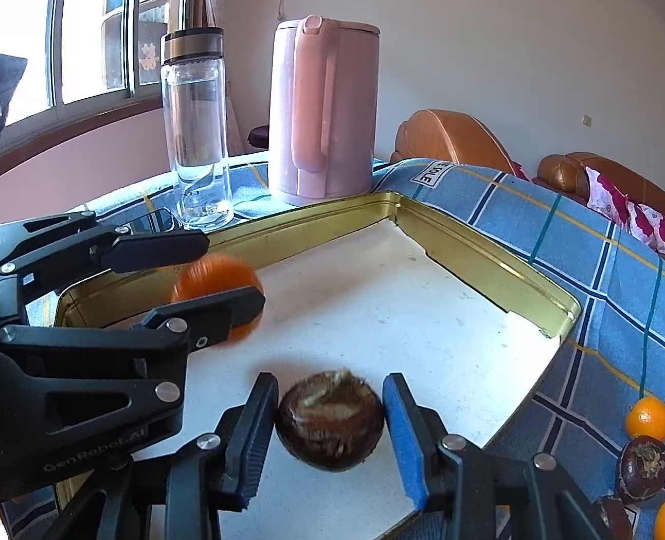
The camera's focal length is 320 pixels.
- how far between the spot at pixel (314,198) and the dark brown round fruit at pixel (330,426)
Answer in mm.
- 302 mm.
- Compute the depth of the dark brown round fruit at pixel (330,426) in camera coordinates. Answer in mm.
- 92 mm.
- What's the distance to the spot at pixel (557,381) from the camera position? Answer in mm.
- 168 mm.
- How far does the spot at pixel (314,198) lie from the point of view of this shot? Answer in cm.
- 36.3 cm.
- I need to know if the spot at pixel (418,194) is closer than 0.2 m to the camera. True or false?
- False.
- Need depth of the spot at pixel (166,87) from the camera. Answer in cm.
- 24.0 cm.
